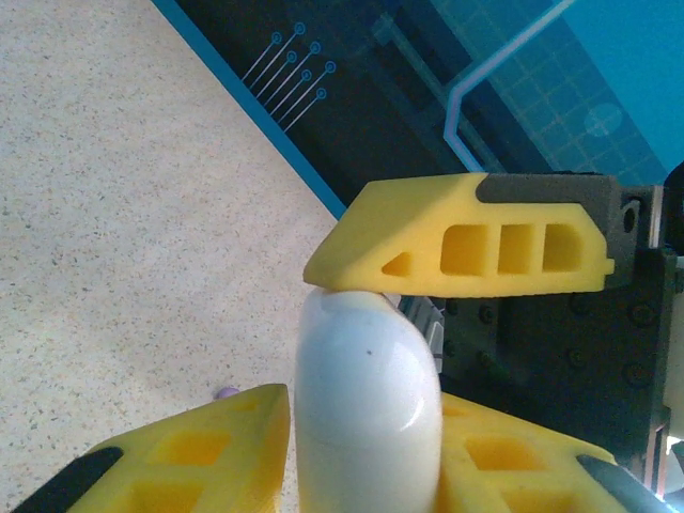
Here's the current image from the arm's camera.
The white charging case at (363, 354) has a depth from the camera of 5.7 centimetres.
From the lens, the spot at (323, 109) is about 67.8 centimetres away.
The spot at (323, 109) and the white charging case at (363, 354) are 67.0 centimetres apart.
